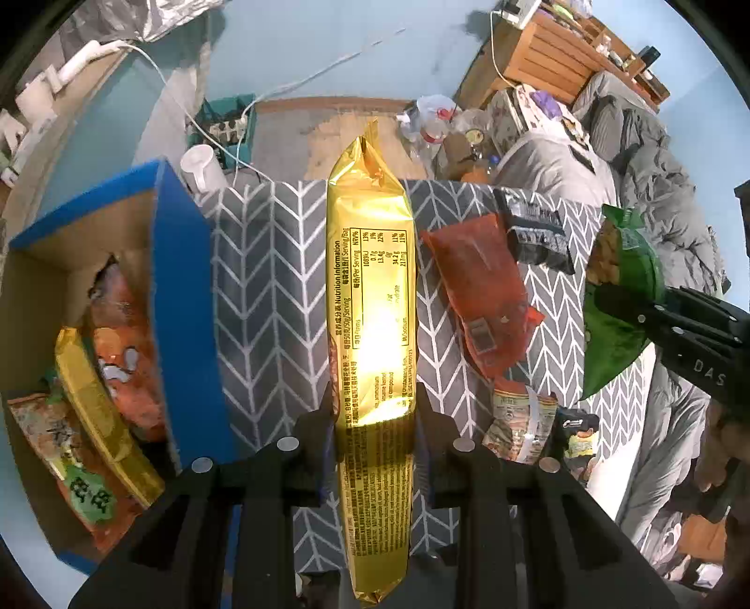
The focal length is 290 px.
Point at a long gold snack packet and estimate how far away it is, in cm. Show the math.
Location: (371, 291)
Edges: (330, 363), (417, 363)
Size in the image = 417 - 330 = 87 px
Actual size ~ 2.8 cm
Distance from the camera = focal length * actual size / size in the image = 290 * 2.8 / 87 = 9.3 cm
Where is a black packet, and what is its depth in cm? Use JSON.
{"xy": [535, 230], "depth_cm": 25.9}
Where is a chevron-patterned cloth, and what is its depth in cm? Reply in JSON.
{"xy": [267, 281], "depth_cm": 23.4}
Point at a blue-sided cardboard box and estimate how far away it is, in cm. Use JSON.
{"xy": [188, 291], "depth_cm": 16.5}
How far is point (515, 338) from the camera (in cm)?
23.6
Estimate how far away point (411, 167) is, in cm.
109.2
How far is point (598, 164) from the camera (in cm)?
76.9
